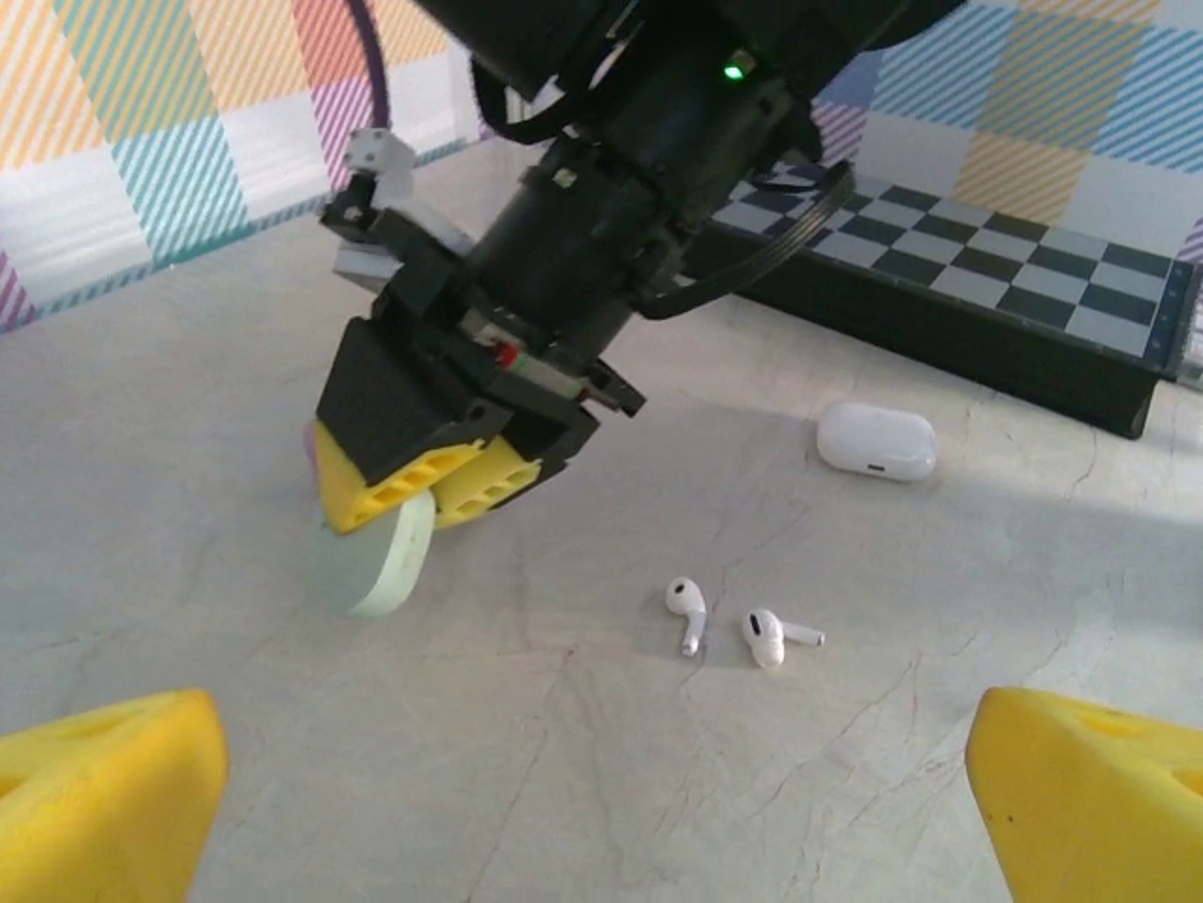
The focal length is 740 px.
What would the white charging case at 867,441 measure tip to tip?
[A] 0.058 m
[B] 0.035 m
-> [A] 0.058 m
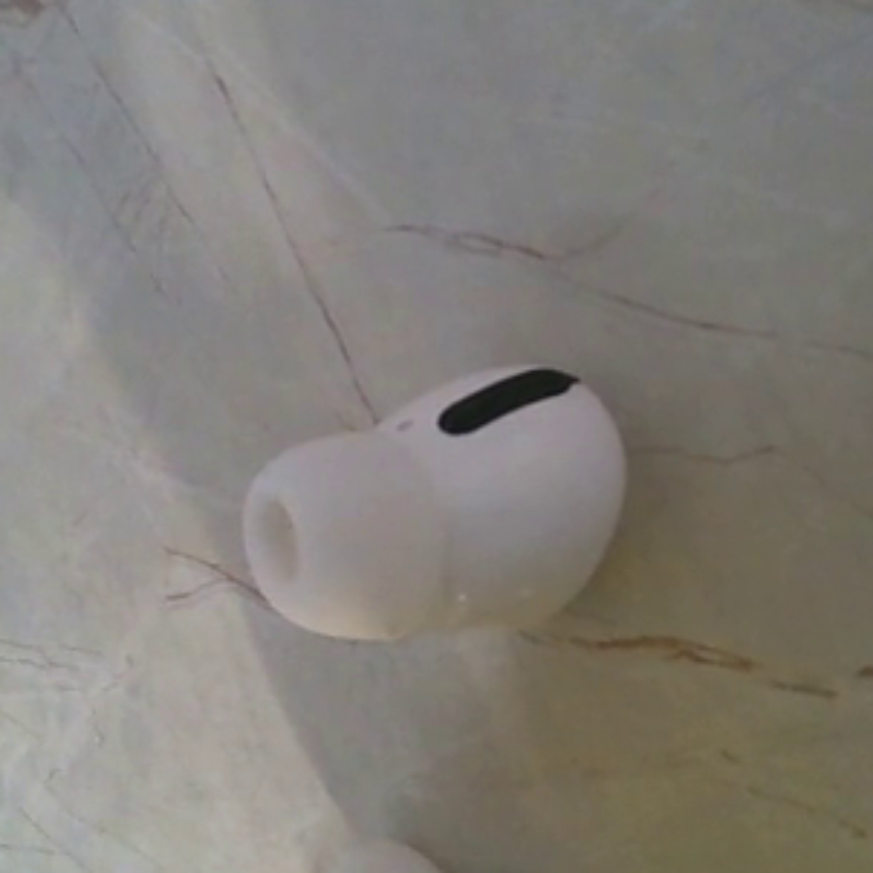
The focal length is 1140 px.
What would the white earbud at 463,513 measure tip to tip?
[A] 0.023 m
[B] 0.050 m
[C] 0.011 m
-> [A] 0.023 m
